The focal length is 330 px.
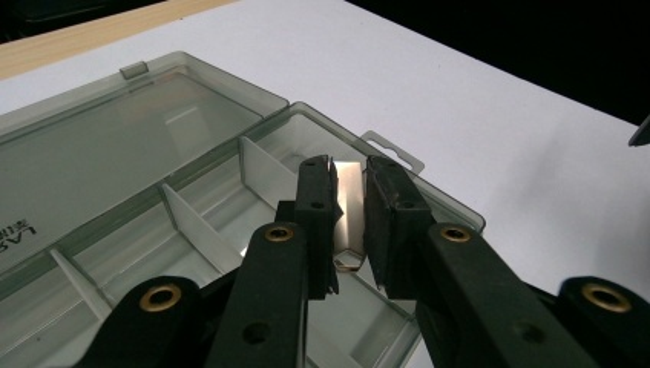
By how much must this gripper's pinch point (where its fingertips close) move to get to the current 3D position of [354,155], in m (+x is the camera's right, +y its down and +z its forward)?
(0.008, -0.023, 0.085)

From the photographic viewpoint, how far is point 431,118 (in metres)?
0.287

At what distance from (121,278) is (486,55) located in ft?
1.595

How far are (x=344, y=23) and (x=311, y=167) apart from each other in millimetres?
336

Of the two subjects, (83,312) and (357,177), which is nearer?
(357,177)

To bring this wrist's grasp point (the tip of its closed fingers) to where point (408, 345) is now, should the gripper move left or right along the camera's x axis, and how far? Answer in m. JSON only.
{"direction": "right", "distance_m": 0.021}

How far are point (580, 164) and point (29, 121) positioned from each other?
410 millimetres

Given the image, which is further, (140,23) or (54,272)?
(140,23)

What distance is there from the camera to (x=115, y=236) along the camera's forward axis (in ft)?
0.569

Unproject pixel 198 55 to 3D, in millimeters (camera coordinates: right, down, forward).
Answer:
(-114, -117, 302)

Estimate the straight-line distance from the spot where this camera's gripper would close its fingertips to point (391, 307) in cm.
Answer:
8.7

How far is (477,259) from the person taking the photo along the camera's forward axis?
0.214ft

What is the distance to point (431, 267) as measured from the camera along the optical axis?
70 millimetres

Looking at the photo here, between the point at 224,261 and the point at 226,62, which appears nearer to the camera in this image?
the point at 224,261

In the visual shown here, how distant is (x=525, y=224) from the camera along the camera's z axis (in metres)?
0.223

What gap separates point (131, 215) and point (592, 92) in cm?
49.4

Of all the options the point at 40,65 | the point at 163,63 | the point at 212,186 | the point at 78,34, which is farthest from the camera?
the point at 78,34

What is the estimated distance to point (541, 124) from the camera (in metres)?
0.304

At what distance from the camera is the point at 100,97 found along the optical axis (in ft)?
0.792

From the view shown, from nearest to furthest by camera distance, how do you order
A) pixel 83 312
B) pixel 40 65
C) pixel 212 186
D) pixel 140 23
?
pixel 83 312 < pixel 212 186 < pixel 40 65 < pixel 140 23

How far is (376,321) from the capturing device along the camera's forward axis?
167 millimetres

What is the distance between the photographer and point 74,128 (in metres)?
0.220

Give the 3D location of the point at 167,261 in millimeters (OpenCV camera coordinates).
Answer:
(-81, 41, 172)

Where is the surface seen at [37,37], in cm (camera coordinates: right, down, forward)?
(-28.1, -14.3, 32.4)

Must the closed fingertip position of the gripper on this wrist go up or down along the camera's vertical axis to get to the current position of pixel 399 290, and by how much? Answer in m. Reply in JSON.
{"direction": "down", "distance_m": 0.021}

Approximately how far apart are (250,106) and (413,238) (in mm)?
186

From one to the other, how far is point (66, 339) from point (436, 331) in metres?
0.159
